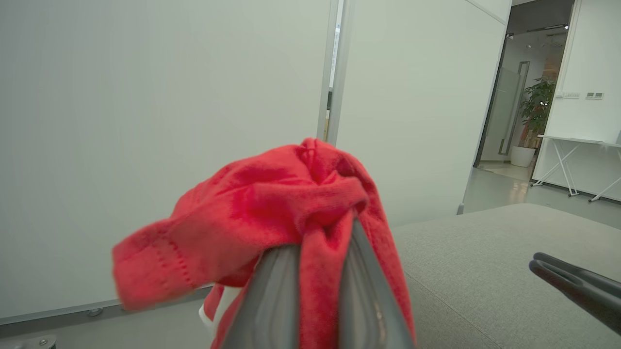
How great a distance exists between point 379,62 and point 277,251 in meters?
0.943

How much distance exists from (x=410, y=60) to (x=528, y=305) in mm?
858

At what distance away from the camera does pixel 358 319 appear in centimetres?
5.5

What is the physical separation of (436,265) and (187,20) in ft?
2.760

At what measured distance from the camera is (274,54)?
2.302 ft

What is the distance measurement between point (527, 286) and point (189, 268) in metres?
0.657

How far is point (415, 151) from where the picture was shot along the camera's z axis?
1084 mm

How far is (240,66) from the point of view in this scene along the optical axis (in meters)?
0.667

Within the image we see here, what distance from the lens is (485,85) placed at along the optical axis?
47.38 inches

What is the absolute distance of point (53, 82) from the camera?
48.9 centimetres

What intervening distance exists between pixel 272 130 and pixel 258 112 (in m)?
0.072

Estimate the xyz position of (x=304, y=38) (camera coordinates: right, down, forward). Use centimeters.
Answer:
(-2.0, -40.2, 73.1)

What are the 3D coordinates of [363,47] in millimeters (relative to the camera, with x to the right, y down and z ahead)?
(185, -424, 828)

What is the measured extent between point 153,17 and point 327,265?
0.724m

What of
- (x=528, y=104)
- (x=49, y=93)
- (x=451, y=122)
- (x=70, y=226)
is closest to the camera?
(x=49, y=93)

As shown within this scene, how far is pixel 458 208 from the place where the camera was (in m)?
1.374

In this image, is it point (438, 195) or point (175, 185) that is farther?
point (438, 195)

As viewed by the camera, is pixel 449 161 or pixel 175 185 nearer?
pixel 175 185

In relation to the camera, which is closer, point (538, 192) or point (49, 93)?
point (49, 93)

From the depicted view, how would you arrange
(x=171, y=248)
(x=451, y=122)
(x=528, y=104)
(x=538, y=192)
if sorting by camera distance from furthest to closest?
(x=528, y=104)
(x=538, y=192)
(x=451, y=122)
(x=171, y=248)

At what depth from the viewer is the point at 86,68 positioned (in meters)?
0.512

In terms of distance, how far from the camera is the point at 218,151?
2.284 ft

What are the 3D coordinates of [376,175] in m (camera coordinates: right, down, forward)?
(0.280, 0.034, 1.009)
